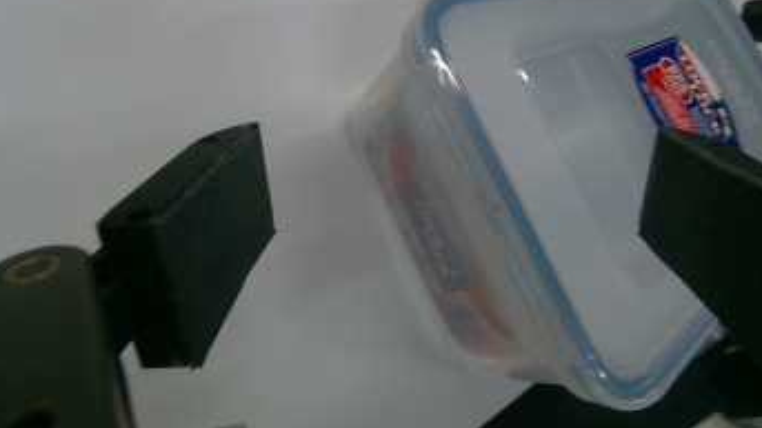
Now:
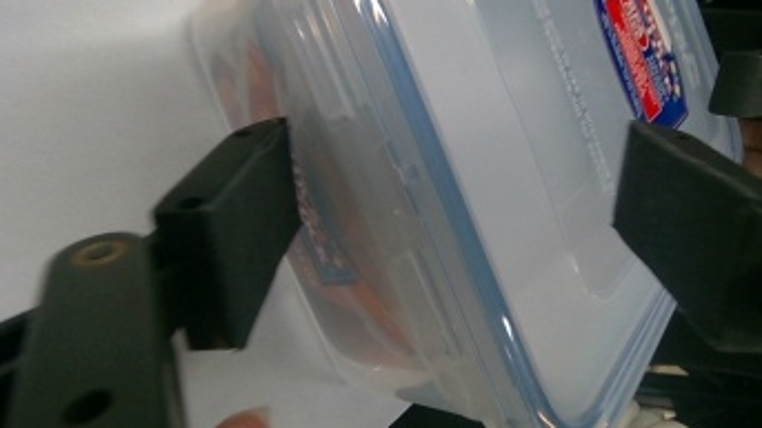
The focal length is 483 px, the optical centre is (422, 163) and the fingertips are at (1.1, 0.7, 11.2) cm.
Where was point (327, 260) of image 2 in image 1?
[448, 273]
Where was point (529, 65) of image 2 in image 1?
[577, 131]
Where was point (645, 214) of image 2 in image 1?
[677, 223]
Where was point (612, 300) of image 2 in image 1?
[656, 293]
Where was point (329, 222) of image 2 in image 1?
[449, 246]
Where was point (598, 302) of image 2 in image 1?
[643, 292]
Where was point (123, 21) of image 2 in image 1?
[306, 122]
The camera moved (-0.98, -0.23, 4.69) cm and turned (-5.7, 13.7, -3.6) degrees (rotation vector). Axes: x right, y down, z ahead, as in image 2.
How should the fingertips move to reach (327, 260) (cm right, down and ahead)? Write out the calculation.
Match in image 1: (448, 273)
Lens distortion: small
Corrected for the turn = (448, 273) rotated by (5.7, -13.7, 3.6) degrees = (326, 222)
Shift in y = 222 - 260 = -38 px
Pixels from centre = 222 - 163 = 59 px
Depth = (focal length · move down - pixels from centre · move ahead) / shift = (483 · (-0.23) - 59 · 4.69) / (-38) = (-111.09 - 276.71) / (-38) = -387.8 / (-38) = 10.2 cm
Right of the camera = (x - centre x) · depth / focal length = (327 - 422) · 10.2 / 483 = -2.0 cm
Down from the camera = (y - centre y) · depth / focal length = (260 - 163) · 10.2 / 483 = 2.0 cm
Offset = (right, down, depth) - fingertips = (-2.0, 2.0, 10.2) - (1.1, 0.7, 11.2) = (-3.1, 1.3, -1.0) cm
Between the fingers? maybe
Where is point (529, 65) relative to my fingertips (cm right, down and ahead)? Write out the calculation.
Match in image 1: (577, 131)
Lens distortion: small
Corrected for the turn = (577, 131) rotated by (5.7, -13.7, 3.6) degrees = (461, 91)
Shift in x = 461 - 529 = -68 px
Pixels from centre = 461 - 422 = 39 px
Depth = (focal length · move right - pixels from centre · move ahead) / shift = (483 · (-0.98) - 39 · 4.69) / (-68) = (-473.34 - 182.91) / (-68) = -656.25 / (-68) = 9.7 cm
Right of the camera = (x - centre x) · depth / focal length = (529 - 422) · 9.7 / 483 = 2.1 cm
Down from the camera = (y - centre y) · depth / focal length = (65 - 163) · 9.7 / 483 = -2.0 cm
Offset = (right, down, depth) - fingertips = (2.1, -2.0, 9.7) - (1.1, 0.7, 11.2) = (1.0, -2.7, -1.5) cm
Between the fingers? no
